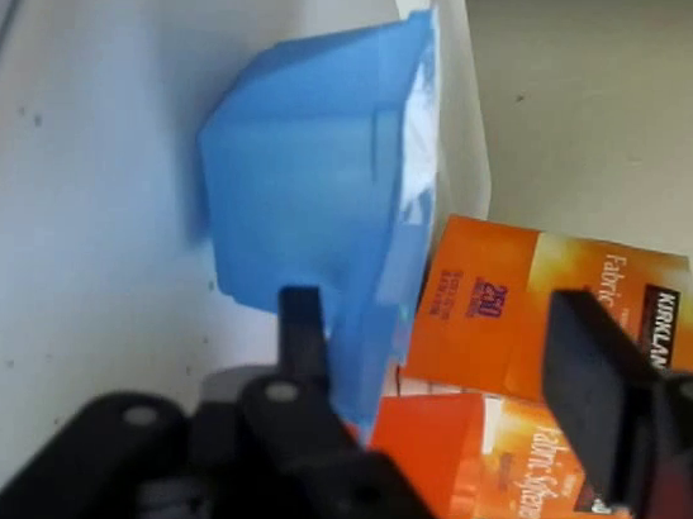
Input: Looking at this photo, would you say point [332, 13] is nearer to the camera than point [606, 136]? (Y/N)
Output: Y.
Input: Find which of point [155, 77] and point [31, 398] lies farther from the camera.
Output: point [155, 77]
Input: camera to point [88, 320] distance pls
Use cm. Leave out the unit.
Output: 18.7
